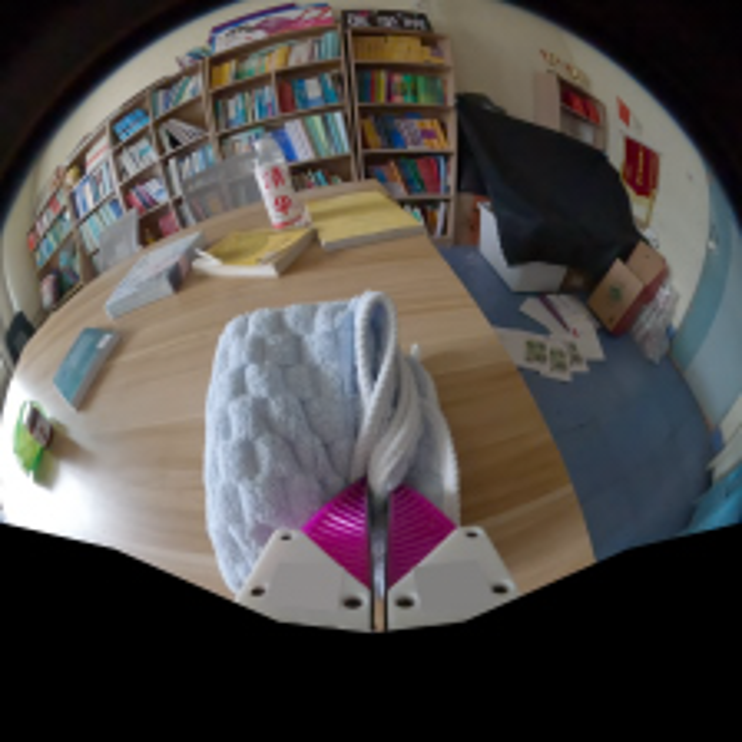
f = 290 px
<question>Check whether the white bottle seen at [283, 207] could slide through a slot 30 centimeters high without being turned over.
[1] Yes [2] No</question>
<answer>[1] Yes</answer>
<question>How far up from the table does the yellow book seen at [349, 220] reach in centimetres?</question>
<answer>1.8 centimeters</answer>
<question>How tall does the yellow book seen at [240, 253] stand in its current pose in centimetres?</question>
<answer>3.1 centimeters</answer>
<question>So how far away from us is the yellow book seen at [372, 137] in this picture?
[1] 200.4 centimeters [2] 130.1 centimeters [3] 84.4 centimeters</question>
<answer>[2] 130.1 centimeters</answer>
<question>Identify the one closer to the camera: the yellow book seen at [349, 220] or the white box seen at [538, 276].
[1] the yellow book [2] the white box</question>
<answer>[1] the yellow book</answer>
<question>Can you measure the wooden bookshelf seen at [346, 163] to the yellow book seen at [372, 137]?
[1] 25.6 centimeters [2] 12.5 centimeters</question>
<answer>[1] 25.6 centimeters</answer>
